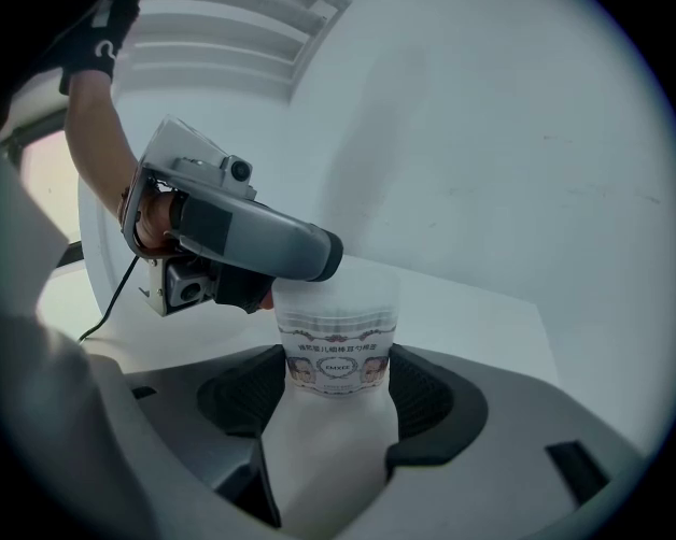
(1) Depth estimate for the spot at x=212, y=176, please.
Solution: approx. 3.7 inches
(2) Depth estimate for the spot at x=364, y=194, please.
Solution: approx. 19.0 inches
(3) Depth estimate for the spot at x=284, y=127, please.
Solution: approx. 28.3 inches
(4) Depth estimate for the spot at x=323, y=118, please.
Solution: approx. 20.7 inches
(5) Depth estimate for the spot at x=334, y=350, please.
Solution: approx. 3.1 inches
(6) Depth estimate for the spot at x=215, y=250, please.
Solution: approx. 2.4 inches
